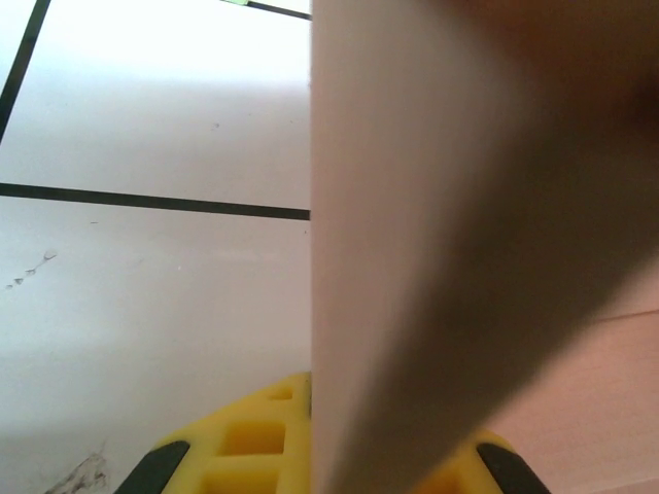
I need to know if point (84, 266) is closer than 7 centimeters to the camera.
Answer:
no
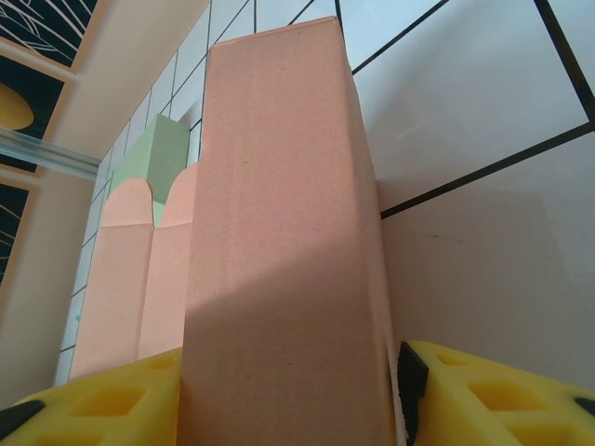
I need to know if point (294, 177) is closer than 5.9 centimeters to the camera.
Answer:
no
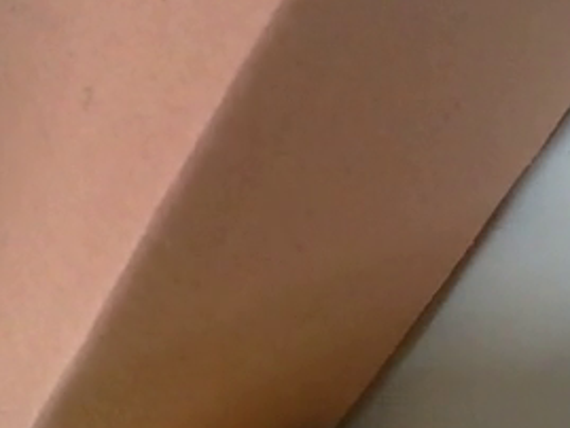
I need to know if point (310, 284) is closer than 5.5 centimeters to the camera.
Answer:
no
